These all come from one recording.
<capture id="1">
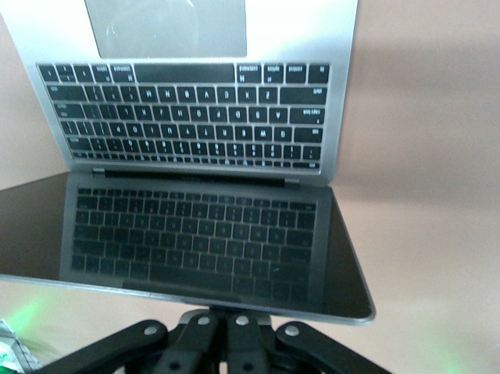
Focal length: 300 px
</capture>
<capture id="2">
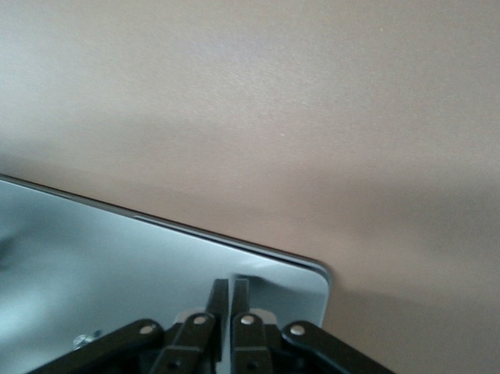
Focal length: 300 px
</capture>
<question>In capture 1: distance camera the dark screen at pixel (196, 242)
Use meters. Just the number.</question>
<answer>0.205</answer>
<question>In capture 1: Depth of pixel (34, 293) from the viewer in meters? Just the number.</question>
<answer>0.516</answer>
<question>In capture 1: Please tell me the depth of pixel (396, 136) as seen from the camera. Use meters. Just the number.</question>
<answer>0.281</answer>
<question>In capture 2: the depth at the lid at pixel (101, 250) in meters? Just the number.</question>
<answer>0.207</answer>
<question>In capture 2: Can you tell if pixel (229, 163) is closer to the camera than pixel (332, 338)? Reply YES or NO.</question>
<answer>NO</answer>
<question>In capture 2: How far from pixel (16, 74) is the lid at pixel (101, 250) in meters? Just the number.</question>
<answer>0.142</answer>
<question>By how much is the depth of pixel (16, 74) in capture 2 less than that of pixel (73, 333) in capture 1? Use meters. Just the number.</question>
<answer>0.353</answer>
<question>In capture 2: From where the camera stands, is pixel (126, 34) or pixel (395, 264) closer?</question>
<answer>pixel (395, 264)</answer>
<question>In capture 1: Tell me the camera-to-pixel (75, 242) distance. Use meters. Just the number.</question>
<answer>0.203</answer>
